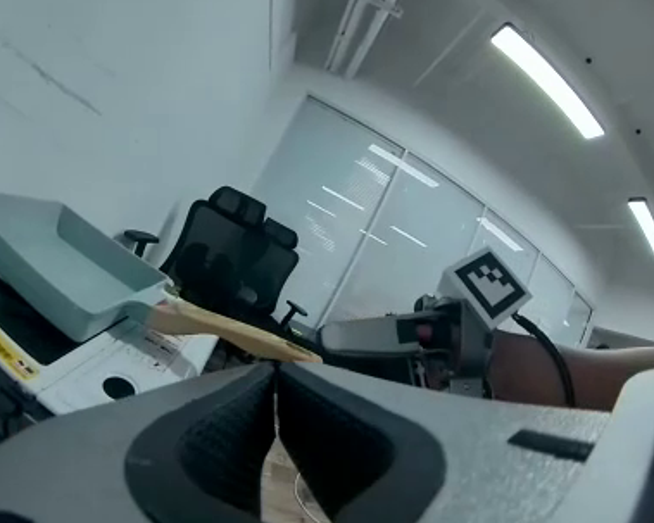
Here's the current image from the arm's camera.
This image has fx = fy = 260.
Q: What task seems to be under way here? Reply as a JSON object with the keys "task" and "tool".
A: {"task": "handling a wooden object near a shallow tray", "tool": "gripper"}
Q: Tell me if the surface at column 337, row 180 is beyond 4 meters from the camera.
A: No
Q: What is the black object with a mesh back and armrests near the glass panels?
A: An office chair
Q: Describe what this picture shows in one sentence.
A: A tilted view from a gripper's camera shows its dark fingers in front of a pale tray, a wooden object, a black chair and a second device with a black-and-white marker cube beside a person's arm, in a white room with glass panels.
Q: Determine whether the spot at pixel column 61, row 375 is located at a distance greater than 0.055 meters from the camera.
A: Yes
